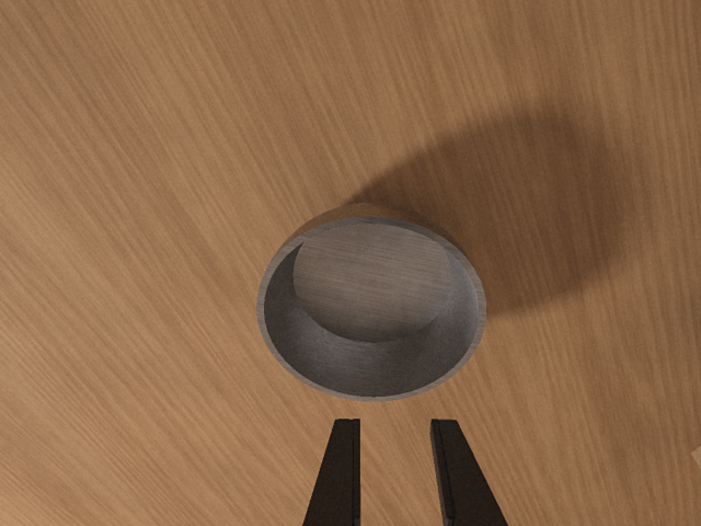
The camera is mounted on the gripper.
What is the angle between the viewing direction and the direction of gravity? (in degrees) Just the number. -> 31
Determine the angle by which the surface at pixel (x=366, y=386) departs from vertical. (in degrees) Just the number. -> 6
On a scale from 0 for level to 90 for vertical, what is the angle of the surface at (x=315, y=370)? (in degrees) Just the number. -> 83
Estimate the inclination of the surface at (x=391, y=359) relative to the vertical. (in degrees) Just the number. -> 21
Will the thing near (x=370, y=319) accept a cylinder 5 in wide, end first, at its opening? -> No
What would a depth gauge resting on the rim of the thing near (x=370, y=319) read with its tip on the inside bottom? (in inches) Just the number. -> 1
